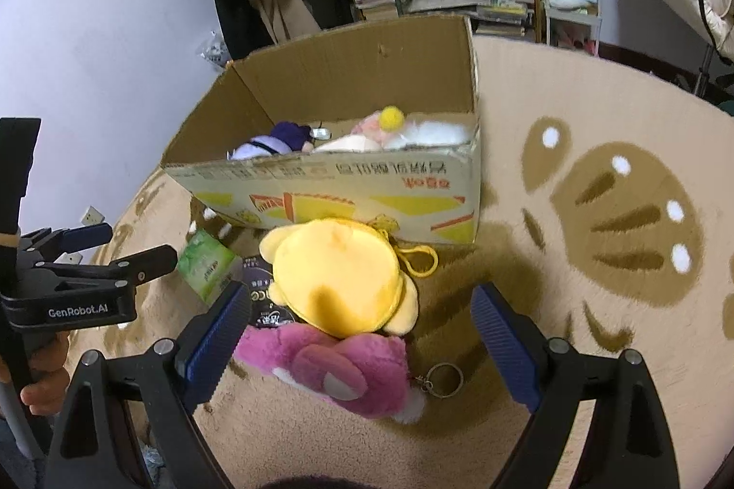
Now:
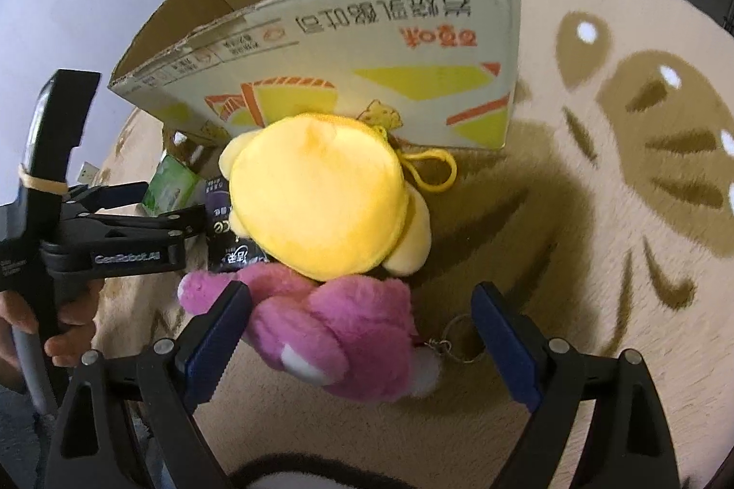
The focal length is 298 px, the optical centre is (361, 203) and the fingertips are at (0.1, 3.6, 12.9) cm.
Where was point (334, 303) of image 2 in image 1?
[355, 347]
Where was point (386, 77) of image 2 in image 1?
[390, 201]
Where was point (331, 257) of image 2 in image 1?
[347, 321]
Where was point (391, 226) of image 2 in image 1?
[390, 300]
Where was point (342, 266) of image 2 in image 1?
[355, 327]
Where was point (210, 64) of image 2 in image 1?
[263, 176]
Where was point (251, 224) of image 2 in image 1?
[291, 295]
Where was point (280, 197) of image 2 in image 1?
[314, 278]
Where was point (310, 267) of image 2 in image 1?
[332, 328]
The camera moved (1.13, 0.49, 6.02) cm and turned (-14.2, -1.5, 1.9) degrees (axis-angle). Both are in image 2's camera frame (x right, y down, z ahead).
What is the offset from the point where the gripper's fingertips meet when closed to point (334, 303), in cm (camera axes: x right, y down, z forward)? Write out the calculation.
Match in image 1: (355, 347)
Lens distortion: too large to triangulate
Estimated depth ≈ 10.4 cm
Right of the camera = (x - centre x) * depth / focal length = (334 - 361) * 10.4 / 298 = -0.9 cm
Down from the camera = (y - centre y) * depth / focal length = (303 - 203) * 10.4 / 298 = 3.5 cm
Offset = (right, down, depth) - fingertips = (-0.9, 3.5, 10.4) - (0.1, 3.6, 12.9) = (-1.0, -0.1, -2.5) cm
Would closing now pinch that exact spot? yes
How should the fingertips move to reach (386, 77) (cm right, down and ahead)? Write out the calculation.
Match in image 1: (390, 201)
Lens distortion: too large to triangulate
Estimated depth ≈ 11.0 cm
Right of the camera ≈ 1.0 cm
Down from the camera ≈ -5.0 cm
Offset = (right, down, depth) - fingertips = (1.0, -5.0, 11.0) - (0.1, 3.6, 12.9) = (0.9, -8.6, -1.9) cm
Would closing now pinch that exact spot? no
